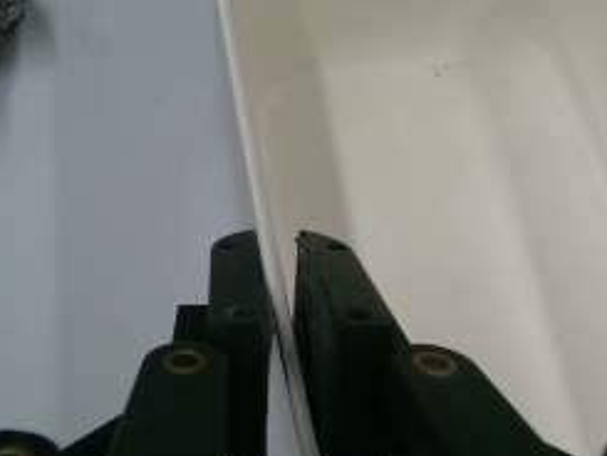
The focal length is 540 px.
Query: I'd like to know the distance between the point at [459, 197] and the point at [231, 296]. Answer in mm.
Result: 180 millimetres
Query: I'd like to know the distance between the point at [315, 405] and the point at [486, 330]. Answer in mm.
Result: 159 millimetres
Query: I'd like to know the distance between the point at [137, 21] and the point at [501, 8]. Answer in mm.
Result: 166 millimetres
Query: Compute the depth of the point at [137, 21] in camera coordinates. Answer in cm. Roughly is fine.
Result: 25 centimetres
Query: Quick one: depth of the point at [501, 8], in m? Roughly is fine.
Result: 0.25 metres
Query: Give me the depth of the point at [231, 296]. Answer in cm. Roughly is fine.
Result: 8 centimetres
